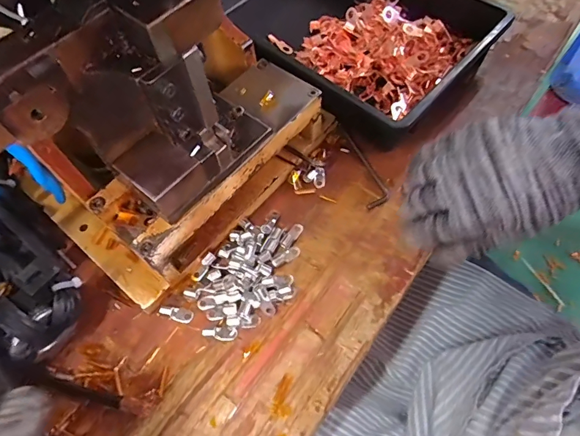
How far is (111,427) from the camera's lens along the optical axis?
350 mm

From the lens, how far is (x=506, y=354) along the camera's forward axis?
1.475 feet

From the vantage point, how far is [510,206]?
0.240 metres

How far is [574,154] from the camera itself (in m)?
0.242

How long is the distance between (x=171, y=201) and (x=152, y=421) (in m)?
0.193

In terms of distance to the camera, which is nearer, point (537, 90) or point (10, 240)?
point (10, 240)

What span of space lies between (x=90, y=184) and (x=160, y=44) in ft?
0.611

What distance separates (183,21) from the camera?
243mm

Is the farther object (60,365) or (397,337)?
(397,337)

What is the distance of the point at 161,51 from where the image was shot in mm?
239

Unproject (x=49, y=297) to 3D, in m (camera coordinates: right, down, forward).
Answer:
(-0.211, 0.070, 0.353)

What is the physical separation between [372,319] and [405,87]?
0.285m

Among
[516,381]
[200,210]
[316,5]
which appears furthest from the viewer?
[316,5]

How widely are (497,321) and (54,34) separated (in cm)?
56.2

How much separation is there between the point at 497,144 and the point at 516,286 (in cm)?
38.3

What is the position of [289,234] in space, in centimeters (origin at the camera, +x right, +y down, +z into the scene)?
(0.0, 1.8, 42.3)

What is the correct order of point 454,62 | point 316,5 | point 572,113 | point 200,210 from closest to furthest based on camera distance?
point 572,113 → point 200,210 → point 454,62 → point 316,5

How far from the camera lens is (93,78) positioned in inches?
9.69

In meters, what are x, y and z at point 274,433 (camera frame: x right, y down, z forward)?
(-0.013, 0.183, 0.340)

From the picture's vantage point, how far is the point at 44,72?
23.4 cm

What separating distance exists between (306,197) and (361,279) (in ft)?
0.366

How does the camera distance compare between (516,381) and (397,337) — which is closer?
(516,381)

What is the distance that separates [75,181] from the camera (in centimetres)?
35.9
